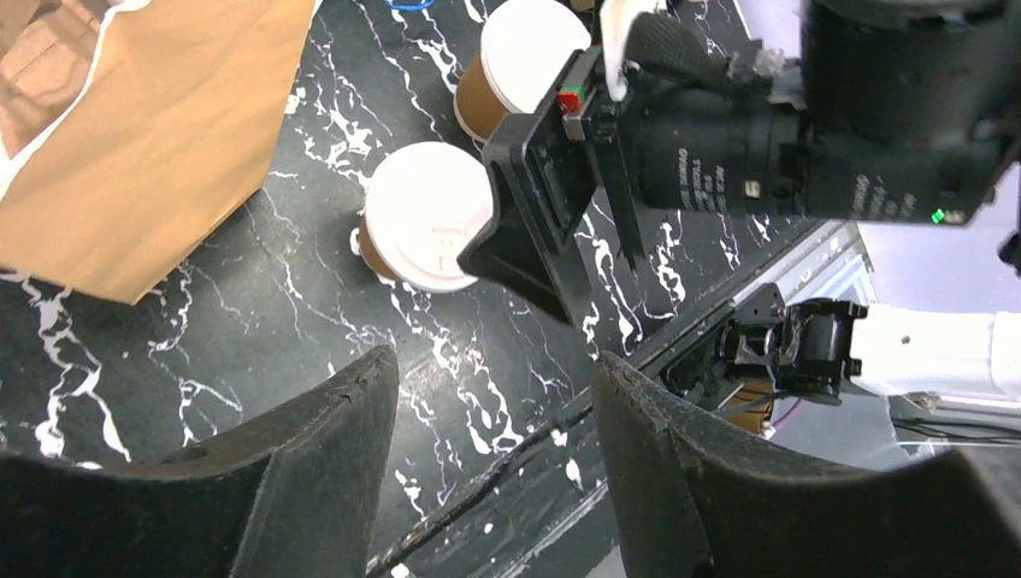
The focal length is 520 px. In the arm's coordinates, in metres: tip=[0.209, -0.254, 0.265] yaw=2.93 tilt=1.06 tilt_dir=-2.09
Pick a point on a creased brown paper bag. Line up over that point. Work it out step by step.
Creased brown paper bag: at (83, 243)
Going straight down, the gripper lands at: (328, 350)
Gap right in the image ≈ -0.114 m
Gap up in the image ≈ 0.038 m
Image right, in the arm's axes = (cos(yaw), sin(yaw)) = (cos(2.93), sin(2.93)) = (-0.978, 0.210)
Image up, in the arm's axes = (-sin(yaw), cos(yaw)) = (-0.210, -0.978)
Move = gap right × image right + gap up × image up = -0.114 × (-0.978, 0.210) + 0.038 × (-0.210, -0.978) = (0.104, -0.061) m
New position = tip + move = (0.209, -0.254) + (0.104, -0.061) = (0.313, -0.315) m
Distance to move = √(0.104² + (-0.061)²) = 0.121 m
Lined up before the move (within 0.02 m)? 0.121 ≥ 0.02, so no
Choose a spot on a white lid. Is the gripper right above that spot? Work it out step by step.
White lid: at (426, 192)
Going straight down, the gripper lands at: (328, 350)
Gap right in the image ≈ 0.033 m
Gap up in the image ≈ 0.092 m
Image right, in the arm's axes = (cos(yaw), sin(yaw)) = (cos(2.93), sin(2.93)) = (-0.978, 0.210)
Image up, in the arm's axes = (-sin(yaw), cos(yaw)) = (-0.210, -0.978)
Move = gap right × image right + gap up × image up = 0.033 × (-0.978, 0.210) + 0.092 × (-0.210, -0.978) = (-0.052, -0.083) m
New position = tip + move = (0.209, -0.254) + (-0.052, -0.083) = (0.157, -0.337) m
Distance to move = √((-0.052)² + (-0.083)²) = 0.098 m
Lined up (within 0.02 m)? 0.098 ≥ 0.02, so no
